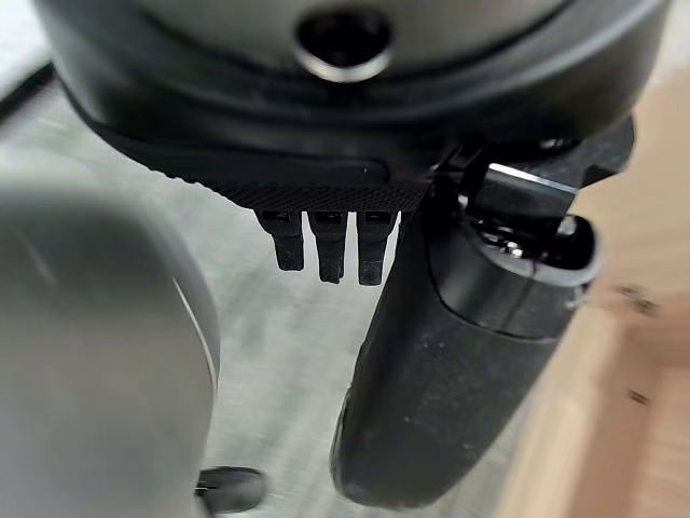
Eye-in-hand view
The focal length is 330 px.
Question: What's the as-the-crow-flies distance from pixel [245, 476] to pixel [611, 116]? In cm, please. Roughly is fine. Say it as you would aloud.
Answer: Sixty-four centimetres

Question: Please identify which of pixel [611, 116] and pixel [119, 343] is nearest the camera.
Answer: Pixel [611, 116]

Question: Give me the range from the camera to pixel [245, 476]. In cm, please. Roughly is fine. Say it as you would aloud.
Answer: Fifty-three centimetres

